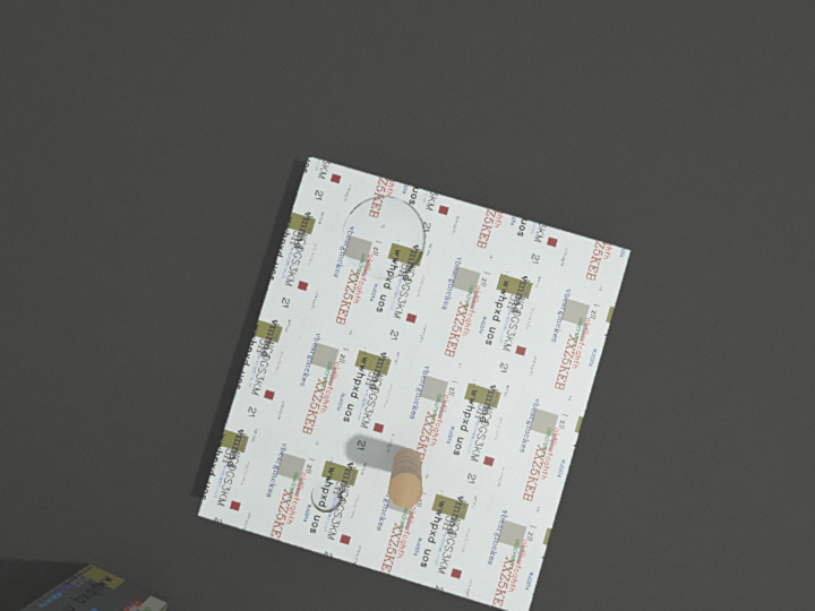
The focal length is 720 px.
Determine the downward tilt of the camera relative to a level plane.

roughly 87 degrees

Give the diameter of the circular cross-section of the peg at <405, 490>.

roughly 13 mm

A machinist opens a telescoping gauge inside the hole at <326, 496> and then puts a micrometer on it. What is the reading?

roughly 15 mm

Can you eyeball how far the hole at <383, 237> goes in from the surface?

roughly 4 mm

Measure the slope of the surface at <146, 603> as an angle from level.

roughly 90 degrees

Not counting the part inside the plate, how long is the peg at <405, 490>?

roughly 66 mm

